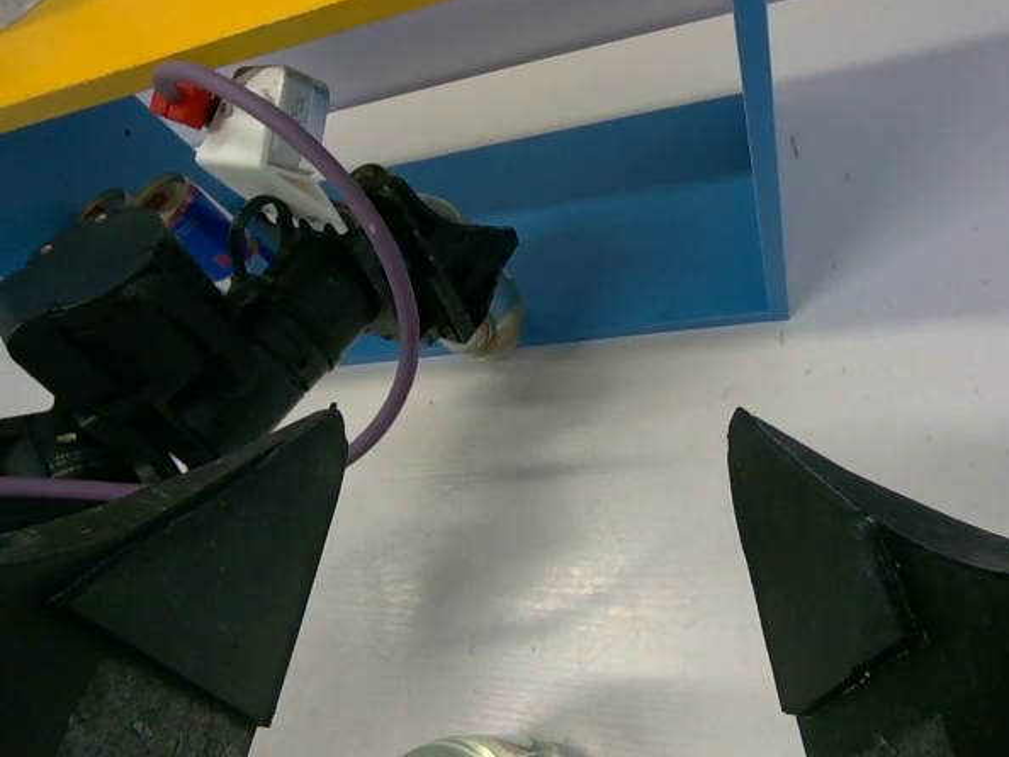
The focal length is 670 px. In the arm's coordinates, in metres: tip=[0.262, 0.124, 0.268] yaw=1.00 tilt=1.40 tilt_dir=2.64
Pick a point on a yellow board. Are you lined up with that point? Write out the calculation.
Yellow board: pixel (129, 5)
Spot straight below the gripper: (719, 604)
Offset right in the picture ~ -0.206 m
Offset up in the picture ~ 0.234 m
Picture right, in the arm's axes = (cos(yaw), sin(yaw)) = (cos(1.00), sin(1.00)) = (0.540, 0.841)
Picture up, in the arm's axes = (-sin(yaw), cos(yaw)) = (-0.841, 0.540)
Move = offset right * picture right + offset up * picture up = -0.206 * (0.540, 0.841) + 0.234 * (-0.841, 0.540) = (-0.308, -0.047) m
New position = tip + move = (0.262, 0.124) + (-0.308, -0.047) = (-0.046, 0.077) m
Length of the move = sqrt((-0.308)**2 + (-0.047)**2) = 0.312 m
Lined up (within 0.02 m)? 0.312 >= 0.02, so no
